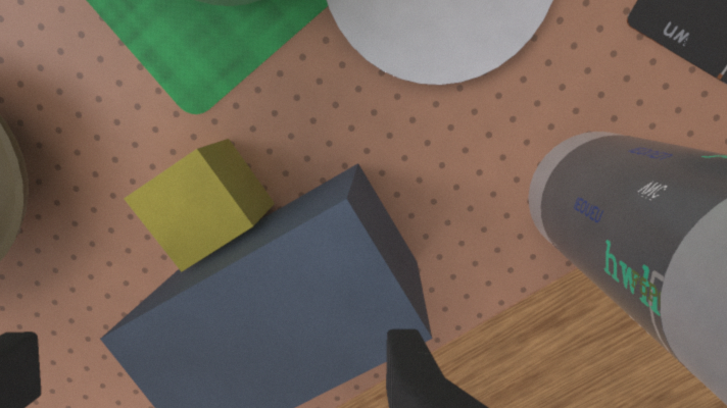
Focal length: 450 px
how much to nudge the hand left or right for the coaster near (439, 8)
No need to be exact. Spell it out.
right by seven centimetres
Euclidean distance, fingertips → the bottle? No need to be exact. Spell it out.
eleven centimetres
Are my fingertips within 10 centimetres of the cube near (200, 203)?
yes
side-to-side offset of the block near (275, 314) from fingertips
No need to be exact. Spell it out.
right by one centimetre
